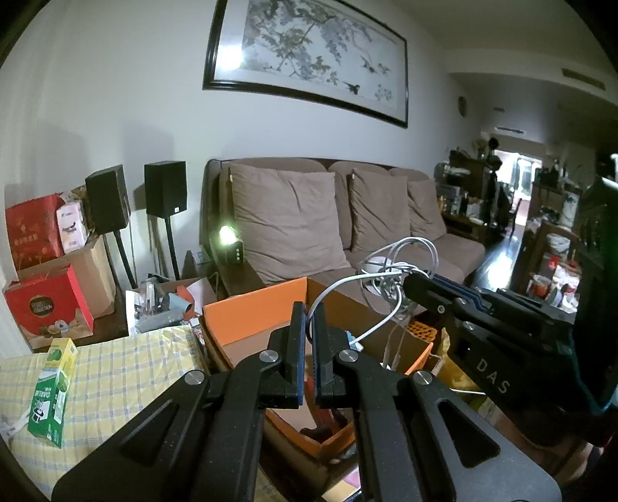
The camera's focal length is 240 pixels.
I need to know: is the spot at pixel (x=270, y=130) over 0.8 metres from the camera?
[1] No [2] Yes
[2] Yes
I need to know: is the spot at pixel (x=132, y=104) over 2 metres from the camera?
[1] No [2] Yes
[1] No
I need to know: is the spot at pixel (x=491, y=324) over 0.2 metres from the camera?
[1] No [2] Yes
[1] No
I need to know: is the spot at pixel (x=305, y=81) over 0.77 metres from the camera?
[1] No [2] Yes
[2] Yes
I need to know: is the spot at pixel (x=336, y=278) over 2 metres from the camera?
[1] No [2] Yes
[1] No
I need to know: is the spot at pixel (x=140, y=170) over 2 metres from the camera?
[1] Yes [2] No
[2] No
